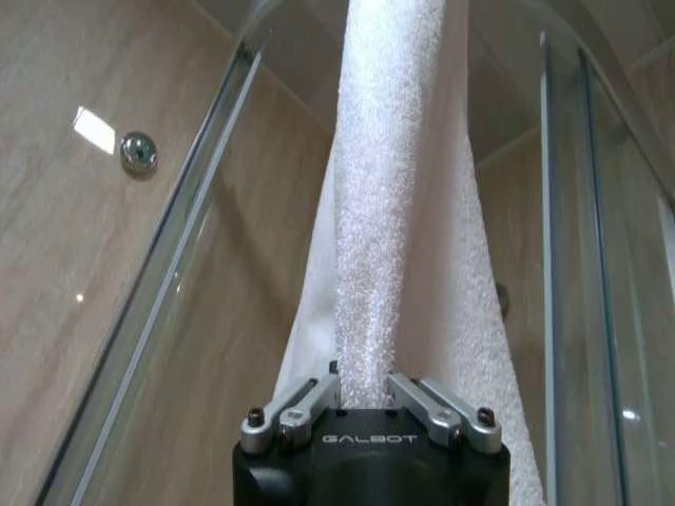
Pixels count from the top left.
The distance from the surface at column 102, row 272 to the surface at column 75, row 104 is 34.1 centimetres.
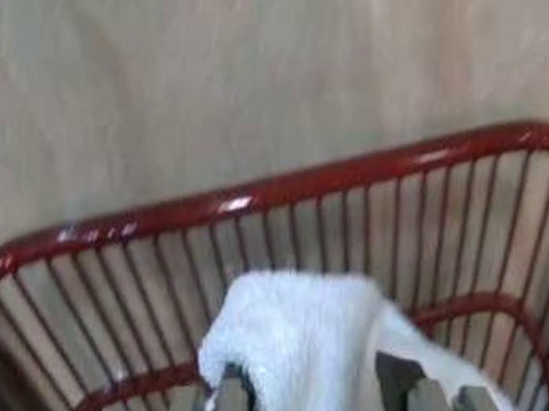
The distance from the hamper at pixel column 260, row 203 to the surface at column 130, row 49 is 10.1 centimetres.
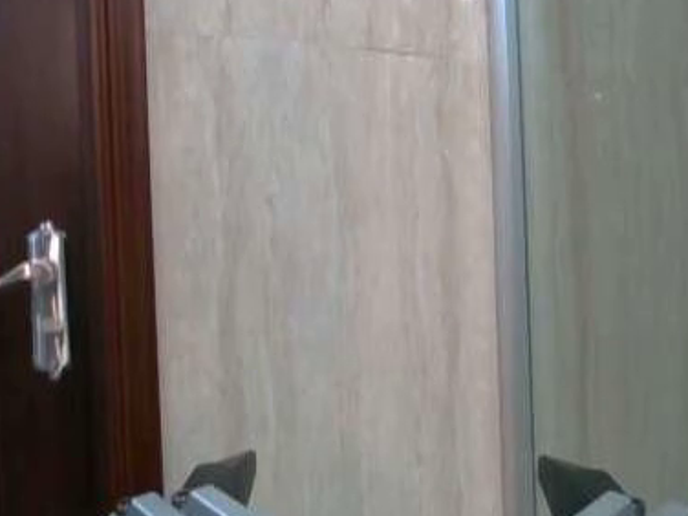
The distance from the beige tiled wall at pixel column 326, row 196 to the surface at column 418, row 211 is 13.6 centimetres.
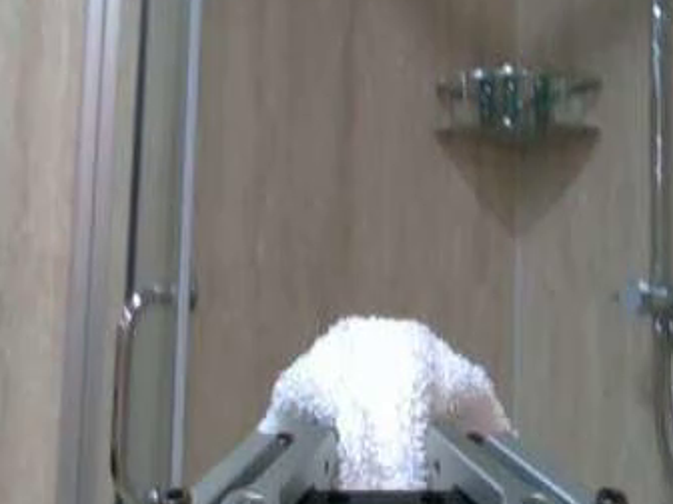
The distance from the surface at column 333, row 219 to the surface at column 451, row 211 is 26.4 centimetres.
